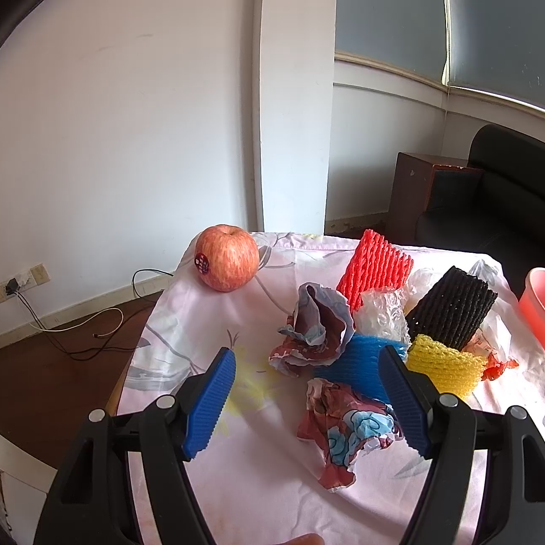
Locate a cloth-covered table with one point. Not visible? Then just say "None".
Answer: (243, 474)
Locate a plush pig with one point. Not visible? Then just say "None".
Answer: None
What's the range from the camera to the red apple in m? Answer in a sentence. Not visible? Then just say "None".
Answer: The z-distance from the camera to the red apple is 0.280 meters.
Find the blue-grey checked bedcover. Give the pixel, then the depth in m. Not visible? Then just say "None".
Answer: None
